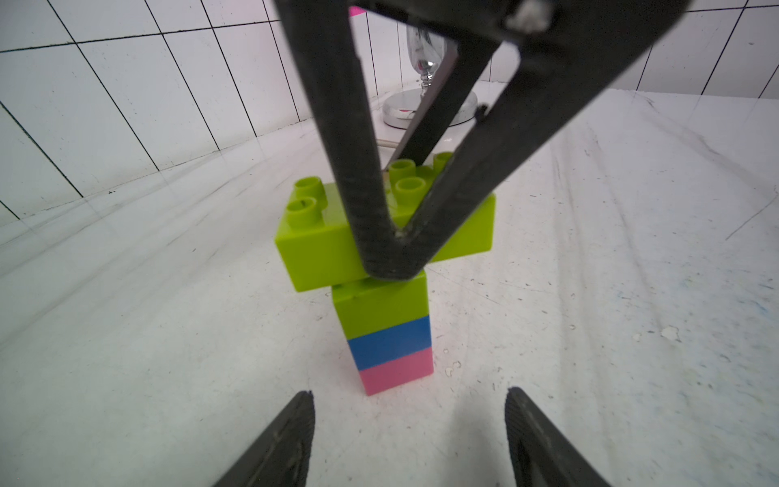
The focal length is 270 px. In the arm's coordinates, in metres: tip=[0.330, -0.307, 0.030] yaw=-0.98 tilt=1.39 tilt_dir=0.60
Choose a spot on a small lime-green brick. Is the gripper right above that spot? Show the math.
Small lime-green brick: at (379, 302)
Where the gripper would land: (403, 399)
Offset right in the image ≈ -0.004 m
Offset up in the image ≈ 0.012 m
Image right, in the arm's axes = (cos(yaw), sin(yaw)) = (cos(-0.98), sin(-0.98)) = (0.557, -0.830)
Image up, in the arm's axes = (-sin(yaw), cos(yaw)) = (0.830, 0.557)
Move = offset right × image right + offset up × image up = -0.004 × (0.557, -0.830) + 0.012 × (0.830, 0.557) = (0.008, 0.010) m
New position = tip + move = (0.330, -0.307) + (0.008, 0.010) = (0.338, -0.297) m
Distance to move = √(0.008² + 0.010²) = 0.013 m
Lined up (within 0.02 m)? 0.013 < 0.02, so yes
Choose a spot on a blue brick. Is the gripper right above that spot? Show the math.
Blue brick: at (389, 342)
Where the gripper would land: (403, 399)
Offset right in the image ≈ -0.003 m
Offset up in the image ≈ 0.013 m
Image right, in the arm's axes = (cos(yaw), sin(yaw)) = (cos(-0.98), sin(-0.98)) = (0.557, -0.830)
Image up, in the arm's axes = (-sin(yaw), cos(yaw)) = (0.830, 0.557)
Move = offset right × image right + offset up × image up = -0.003 × (0.557, -0.830) + 0.013 × (0.830, 0.557) = (0.009, 0.010) m
New position = tip + move = (0.330, -0.307) + (0.009, 0.010) = (0.339, -0.297) m
Distance to move = √(0.009² + 0.010²) = 0.013 m
Lined up (within 0.02 m)? 0.013 < 0.02, so yes
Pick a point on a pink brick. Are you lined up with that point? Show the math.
Pink brick: at (396, 371)
Where the gripper would land: (403, 399)
Offset right in the image ≈ -0.003 m
Offset up in the image ≈ 0.014 m
Image right, in the arm's axes = (cos(yaw), sin(yaw)) = (cos(-0.98), sin(-0.98)) = (0.557, -0.830)
Image up, in the arm's axes = (-sin(yaw), cos(yaw)) = (0.830, 0.557)
Move = offset right × image right + offset up × image up = -0.003 × (0.557, -0.830) + 0.014 × (0.830, 0.557) = (0.010, 0.010) m
New position = tip + move = (0.330, -0.307) + (0.010, 0.010) = (0.340, -0.297) m
Distance to move = √(0.010² + 0.010²) = 0.014 m
Lined up (within 0.02 m)? 0.014 < 0.02, so yes
